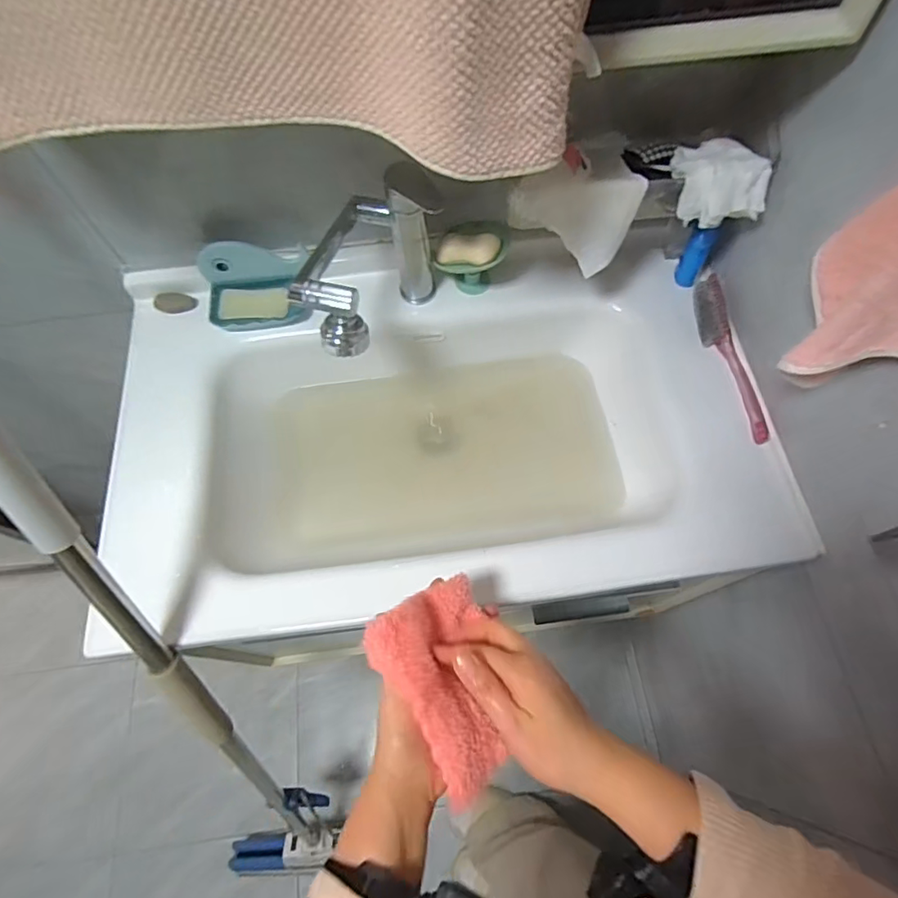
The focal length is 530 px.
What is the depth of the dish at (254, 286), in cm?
72.5
